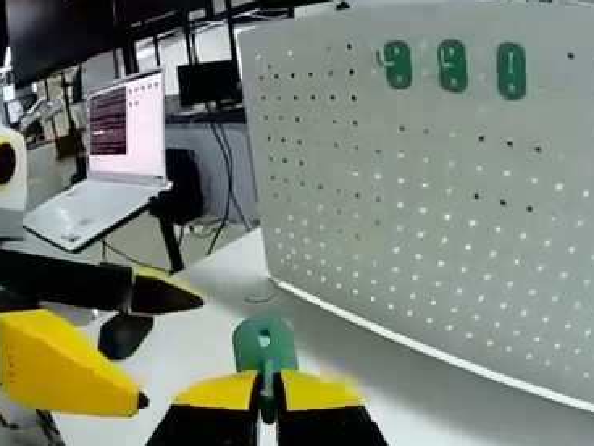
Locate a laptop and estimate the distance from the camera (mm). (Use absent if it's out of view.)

(121, 146), 694 millimeters

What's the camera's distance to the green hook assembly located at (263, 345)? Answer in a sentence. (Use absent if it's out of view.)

The depth at the green hook assembly located at (263, 345) is 126 millimeters.

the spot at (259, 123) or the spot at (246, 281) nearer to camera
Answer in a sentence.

Measured from the camera, the closer of the spot at (259, 123) and the spot at (246, 281) is the spot at (259, 123).

